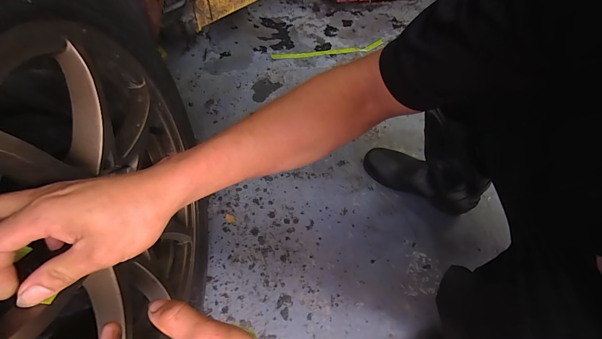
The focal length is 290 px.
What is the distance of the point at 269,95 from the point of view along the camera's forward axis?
852 millimetres

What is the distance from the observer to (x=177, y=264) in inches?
19.55

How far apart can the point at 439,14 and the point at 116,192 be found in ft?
1.004

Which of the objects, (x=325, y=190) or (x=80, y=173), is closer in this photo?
(x=80, y=173)

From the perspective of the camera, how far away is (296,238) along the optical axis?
25.09 inches

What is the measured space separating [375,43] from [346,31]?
11.4cm

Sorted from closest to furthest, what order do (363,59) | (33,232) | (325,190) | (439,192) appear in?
(33,232)
(363,59)
(439,192)
(325,190)

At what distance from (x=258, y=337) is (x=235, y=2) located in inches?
33.19

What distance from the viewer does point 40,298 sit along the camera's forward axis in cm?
21.0

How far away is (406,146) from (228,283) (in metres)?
0.543

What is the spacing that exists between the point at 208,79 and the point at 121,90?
0.491 m

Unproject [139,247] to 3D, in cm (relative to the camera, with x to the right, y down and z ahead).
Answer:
(-12.9, 6.2, 22.9)

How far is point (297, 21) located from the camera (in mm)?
1026

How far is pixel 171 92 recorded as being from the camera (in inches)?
19.48

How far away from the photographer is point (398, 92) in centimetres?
28.3

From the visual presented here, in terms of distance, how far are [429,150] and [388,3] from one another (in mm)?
777

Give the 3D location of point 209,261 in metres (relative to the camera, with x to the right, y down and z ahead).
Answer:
(-0.193, 0.195, 0.608)

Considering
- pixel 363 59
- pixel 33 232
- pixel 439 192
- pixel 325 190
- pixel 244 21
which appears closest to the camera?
pixel 33 232

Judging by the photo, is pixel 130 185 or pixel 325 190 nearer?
pixel 130 185

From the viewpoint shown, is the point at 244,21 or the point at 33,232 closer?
the point at 33,232

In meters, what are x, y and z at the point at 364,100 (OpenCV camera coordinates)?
(0.068, -0.074, 0.304)

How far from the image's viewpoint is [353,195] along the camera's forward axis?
27.13 inches

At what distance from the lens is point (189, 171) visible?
0.813 ft
